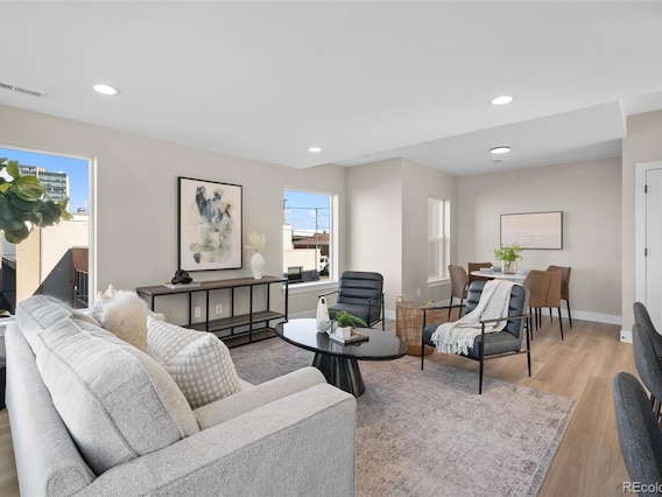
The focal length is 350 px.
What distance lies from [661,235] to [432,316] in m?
2.65

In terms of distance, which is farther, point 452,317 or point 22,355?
point 452,317

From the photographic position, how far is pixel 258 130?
136 inches

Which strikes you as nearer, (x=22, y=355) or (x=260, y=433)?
(x=260, y=433)

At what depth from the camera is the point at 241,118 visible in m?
3.13

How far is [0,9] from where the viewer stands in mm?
1667

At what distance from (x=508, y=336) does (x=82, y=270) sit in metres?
4.07

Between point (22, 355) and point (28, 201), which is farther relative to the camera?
point (28, 201)

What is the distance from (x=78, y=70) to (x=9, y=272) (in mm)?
1973

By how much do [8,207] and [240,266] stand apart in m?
2.44

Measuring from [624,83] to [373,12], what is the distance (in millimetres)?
1977

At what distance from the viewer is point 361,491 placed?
5.80 ft

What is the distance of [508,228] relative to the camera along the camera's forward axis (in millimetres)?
6243

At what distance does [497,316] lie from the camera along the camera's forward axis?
332 centimetres

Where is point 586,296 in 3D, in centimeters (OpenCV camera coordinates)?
(401, 76, 556)

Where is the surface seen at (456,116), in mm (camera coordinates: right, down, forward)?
(1096, -1160, 3086)

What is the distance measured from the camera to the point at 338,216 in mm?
5956

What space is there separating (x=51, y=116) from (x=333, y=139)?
8.56 feet

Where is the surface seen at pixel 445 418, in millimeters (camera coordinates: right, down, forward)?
(809, 1199, 2487)

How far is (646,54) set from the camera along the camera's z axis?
210cm

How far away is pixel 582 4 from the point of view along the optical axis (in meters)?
1.67

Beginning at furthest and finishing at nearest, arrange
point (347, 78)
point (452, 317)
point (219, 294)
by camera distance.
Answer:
point (452, 317)
point (219, 294)
point (347, 78)

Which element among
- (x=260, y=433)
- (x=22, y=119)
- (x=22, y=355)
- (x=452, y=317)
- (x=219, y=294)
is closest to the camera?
(x=260, y=433)
